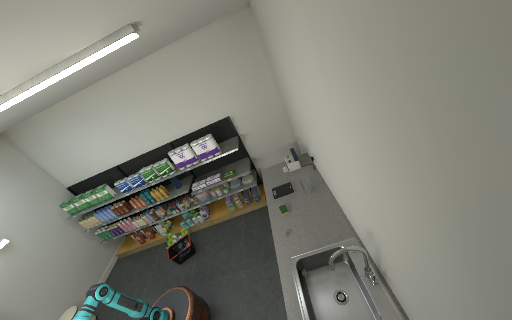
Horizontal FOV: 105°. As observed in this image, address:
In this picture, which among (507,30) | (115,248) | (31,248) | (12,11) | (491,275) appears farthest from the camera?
(115,248)

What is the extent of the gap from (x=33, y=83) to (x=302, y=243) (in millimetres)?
1976

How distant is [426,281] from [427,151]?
0.522 metres

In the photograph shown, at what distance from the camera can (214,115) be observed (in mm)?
2932

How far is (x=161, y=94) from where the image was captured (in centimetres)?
272.2

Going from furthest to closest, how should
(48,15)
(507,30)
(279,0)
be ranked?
(279,0) > (48,15) > (507,30)

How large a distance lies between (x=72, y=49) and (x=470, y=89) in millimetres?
1454

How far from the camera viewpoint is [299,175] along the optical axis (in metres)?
2.176

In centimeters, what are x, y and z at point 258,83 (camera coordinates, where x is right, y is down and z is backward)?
(3.5, -106.2, -274.6)

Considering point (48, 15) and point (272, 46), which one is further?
point (272, 46)

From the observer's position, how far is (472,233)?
0.382m

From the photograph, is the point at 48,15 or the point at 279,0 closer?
the point at 48,15

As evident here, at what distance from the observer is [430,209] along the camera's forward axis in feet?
1.579

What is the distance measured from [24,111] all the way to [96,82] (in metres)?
0.796

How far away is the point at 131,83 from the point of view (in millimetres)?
2621

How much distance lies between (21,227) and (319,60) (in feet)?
13.507

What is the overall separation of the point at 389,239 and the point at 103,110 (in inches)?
136.97

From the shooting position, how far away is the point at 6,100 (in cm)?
113.6

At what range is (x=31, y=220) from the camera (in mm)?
2795

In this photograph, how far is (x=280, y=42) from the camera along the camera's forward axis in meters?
1.456

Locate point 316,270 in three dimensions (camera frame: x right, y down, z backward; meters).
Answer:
(0.460, 0.840, -1.505)

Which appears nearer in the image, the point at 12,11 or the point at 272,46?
the point at 12,11

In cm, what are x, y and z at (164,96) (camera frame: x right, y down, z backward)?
(-126.6, -87.9, -273.9)
